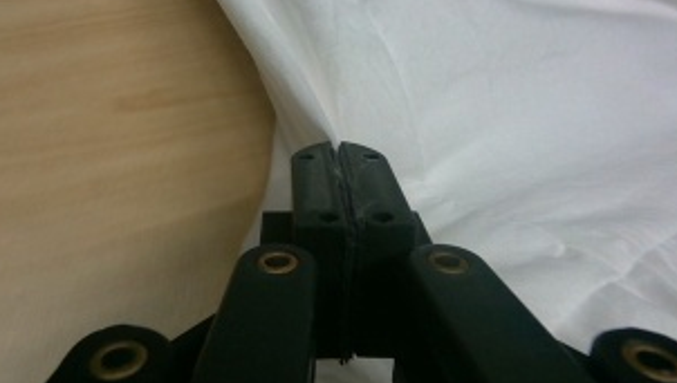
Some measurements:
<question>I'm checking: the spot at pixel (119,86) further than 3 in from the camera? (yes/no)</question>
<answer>Yes</answer>
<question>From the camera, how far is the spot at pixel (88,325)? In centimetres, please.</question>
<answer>11.3</answer>
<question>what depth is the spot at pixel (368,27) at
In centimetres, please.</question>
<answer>18.3</answer>
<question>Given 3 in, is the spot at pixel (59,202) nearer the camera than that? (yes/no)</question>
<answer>No</answer>
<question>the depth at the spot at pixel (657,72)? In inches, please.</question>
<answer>8.7</answer>
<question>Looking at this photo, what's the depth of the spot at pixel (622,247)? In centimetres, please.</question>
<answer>16.2</answer>
